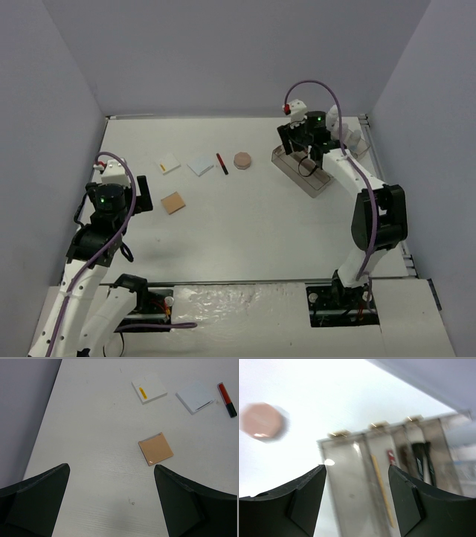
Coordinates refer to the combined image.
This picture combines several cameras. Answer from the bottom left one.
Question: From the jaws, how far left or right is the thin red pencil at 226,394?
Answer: 30.1cm right

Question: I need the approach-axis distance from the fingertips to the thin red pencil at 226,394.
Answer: 28.2cm

